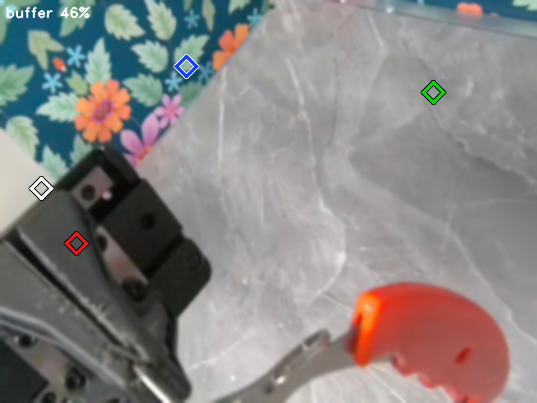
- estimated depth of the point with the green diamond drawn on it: 21.9 in
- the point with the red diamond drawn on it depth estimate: 4.9 in
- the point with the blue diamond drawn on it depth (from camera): 31.2 in
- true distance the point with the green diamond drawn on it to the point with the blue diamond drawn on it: 16.9 in
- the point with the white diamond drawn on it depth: 5.8 in
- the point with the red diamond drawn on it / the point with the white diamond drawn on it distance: 1.5 in
